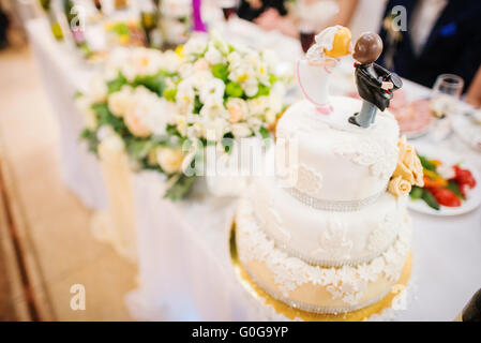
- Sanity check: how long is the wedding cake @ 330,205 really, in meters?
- 0.43 m
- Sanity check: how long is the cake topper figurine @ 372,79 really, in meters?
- 0.12 m
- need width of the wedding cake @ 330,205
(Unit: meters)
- 0.25 m
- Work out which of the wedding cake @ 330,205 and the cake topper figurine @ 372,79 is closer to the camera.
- the cake topper figurine
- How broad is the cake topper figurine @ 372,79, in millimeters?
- 58 mm
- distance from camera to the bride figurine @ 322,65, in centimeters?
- 57 cm
